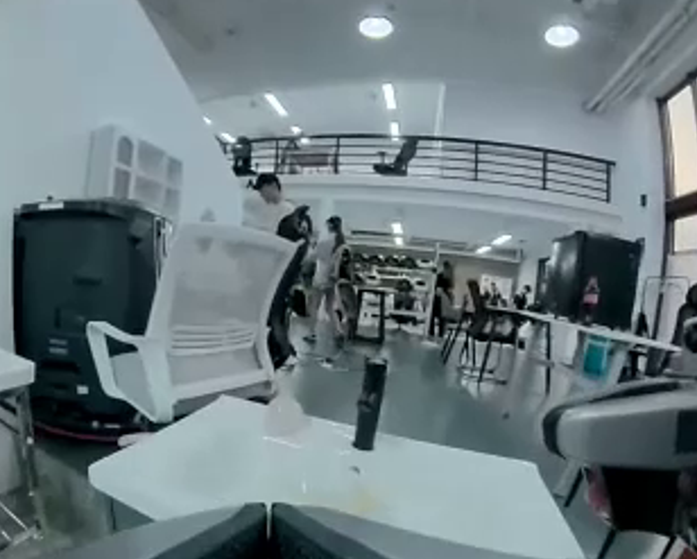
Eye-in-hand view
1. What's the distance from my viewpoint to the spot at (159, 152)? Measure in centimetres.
About 286.1 centimetres.
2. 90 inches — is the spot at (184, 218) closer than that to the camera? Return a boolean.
False
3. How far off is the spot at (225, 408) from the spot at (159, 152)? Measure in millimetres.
About 3029 millimetres.
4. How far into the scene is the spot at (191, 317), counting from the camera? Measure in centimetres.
About 87.8 centimetres.
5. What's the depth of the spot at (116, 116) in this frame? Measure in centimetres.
About 238.4 centimetres.
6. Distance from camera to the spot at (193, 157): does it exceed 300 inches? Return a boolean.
False
